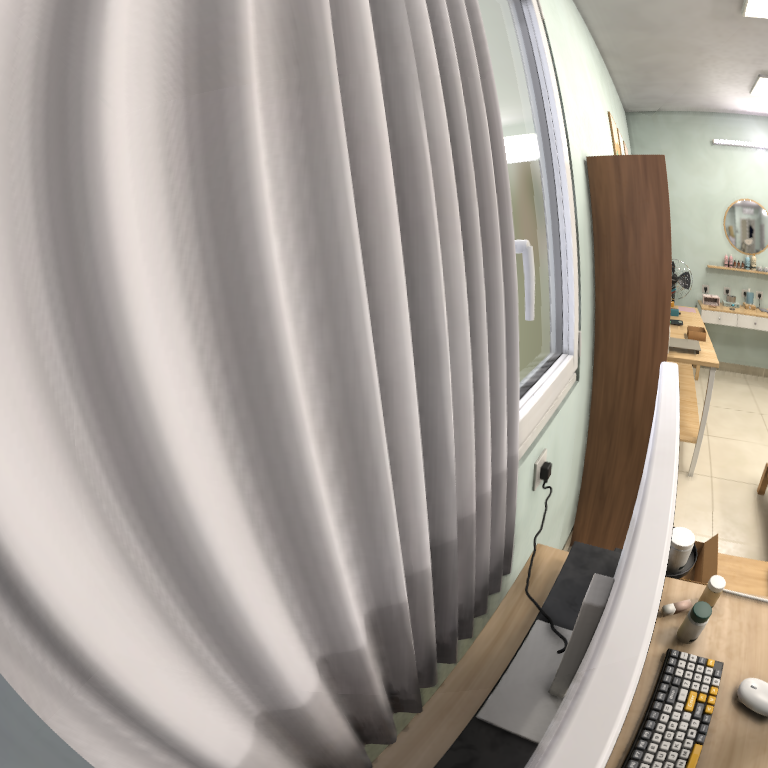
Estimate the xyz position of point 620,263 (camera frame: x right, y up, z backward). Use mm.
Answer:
(833, 424, -1177)

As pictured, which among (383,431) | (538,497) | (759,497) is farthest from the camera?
(759,497)

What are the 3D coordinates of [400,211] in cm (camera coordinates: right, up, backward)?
(1.2, 12.8, -27.4)

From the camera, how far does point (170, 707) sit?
0.129 meters

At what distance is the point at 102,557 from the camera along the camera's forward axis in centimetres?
12.3

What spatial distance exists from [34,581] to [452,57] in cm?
46.3

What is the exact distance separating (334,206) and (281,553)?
0.206 m

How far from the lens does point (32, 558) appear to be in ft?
0.287

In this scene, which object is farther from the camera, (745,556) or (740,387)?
(740,387)

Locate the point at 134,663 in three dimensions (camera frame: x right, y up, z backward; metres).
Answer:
(-0.110, -0.123, -0.119)

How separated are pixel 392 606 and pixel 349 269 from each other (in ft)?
0.898

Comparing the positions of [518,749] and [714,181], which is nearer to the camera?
[518,749]

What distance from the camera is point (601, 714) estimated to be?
0.123 metres

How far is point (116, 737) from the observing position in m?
0.116

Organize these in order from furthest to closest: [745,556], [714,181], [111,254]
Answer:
[714,181] > [745,556] > [111,254]

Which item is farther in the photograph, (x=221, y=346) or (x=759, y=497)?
(x=759, y=497)

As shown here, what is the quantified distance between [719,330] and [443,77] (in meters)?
4.624

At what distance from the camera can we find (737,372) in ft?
10.340

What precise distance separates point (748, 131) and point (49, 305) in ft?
16.530

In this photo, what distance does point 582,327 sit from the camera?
1.178 meters

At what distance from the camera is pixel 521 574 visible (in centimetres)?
77.6

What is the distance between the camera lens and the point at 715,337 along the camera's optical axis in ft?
10.638

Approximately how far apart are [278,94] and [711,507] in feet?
8.410
